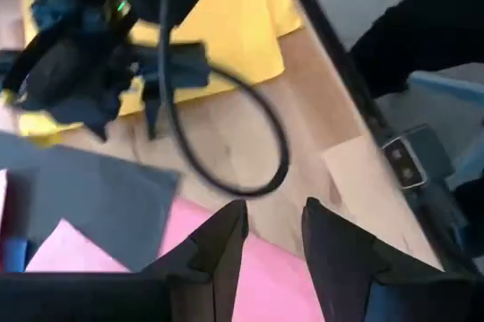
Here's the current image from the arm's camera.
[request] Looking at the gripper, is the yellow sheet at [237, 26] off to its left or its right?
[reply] Left.
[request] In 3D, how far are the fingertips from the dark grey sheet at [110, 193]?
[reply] Around 253 mm.
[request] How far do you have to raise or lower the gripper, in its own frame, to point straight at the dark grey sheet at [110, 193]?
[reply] 81 mm down.
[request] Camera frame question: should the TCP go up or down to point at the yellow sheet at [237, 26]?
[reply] Up.
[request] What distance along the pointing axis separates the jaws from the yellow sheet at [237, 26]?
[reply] Around 269 mm.
